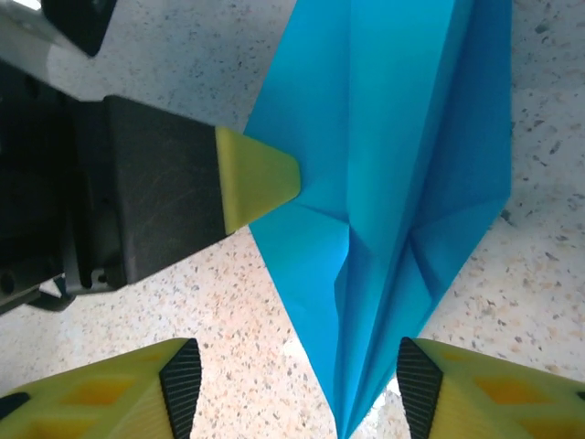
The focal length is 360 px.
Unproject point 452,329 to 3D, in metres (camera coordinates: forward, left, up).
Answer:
(0.147, -0.066, -0.044)

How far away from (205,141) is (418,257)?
9.0 cm

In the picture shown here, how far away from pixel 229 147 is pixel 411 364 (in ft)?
0.265

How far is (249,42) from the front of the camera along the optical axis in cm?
19.9

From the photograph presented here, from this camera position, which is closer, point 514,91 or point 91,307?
point 514,91

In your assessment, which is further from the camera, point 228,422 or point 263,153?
point 228,422

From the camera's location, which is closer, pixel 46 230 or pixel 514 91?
pixel 46 230

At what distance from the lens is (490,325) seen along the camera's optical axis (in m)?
0.139

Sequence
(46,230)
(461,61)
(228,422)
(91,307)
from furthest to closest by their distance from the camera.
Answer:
(91,307), (228,422), (461,61), (46,230)

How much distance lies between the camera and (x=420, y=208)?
0.455ft

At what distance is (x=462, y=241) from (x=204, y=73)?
17.5cm

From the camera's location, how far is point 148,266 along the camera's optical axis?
0.112 m

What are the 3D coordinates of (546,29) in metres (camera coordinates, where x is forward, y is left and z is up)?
(0.127, -0.090, 0.069)

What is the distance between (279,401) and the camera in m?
0.196

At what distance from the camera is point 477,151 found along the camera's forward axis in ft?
0.433

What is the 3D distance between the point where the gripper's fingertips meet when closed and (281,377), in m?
0.113

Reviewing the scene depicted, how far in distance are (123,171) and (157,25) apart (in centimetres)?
18.2

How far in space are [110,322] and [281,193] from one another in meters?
0.226

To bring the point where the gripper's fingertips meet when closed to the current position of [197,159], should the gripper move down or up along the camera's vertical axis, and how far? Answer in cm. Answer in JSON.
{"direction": "up", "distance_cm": 5.5}

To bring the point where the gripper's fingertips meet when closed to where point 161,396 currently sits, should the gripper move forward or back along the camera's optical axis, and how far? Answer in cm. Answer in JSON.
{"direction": "back", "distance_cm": 2.4}

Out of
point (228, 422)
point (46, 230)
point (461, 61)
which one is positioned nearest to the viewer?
point (46, 230)

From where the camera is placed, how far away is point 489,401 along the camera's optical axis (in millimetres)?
60

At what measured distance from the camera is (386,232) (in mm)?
132

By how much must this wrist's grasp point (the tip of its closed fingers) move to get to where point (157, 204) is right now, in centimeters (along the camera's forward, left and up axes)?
(1.8, 4.4, 4.0)

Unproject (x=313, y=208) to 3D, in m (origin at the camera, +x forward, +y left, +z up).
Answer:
(0.146, -0.008, 0.006)

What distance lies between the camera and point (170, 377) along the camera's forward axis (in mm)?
74

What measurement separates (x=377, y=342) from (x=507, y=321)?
50 mm
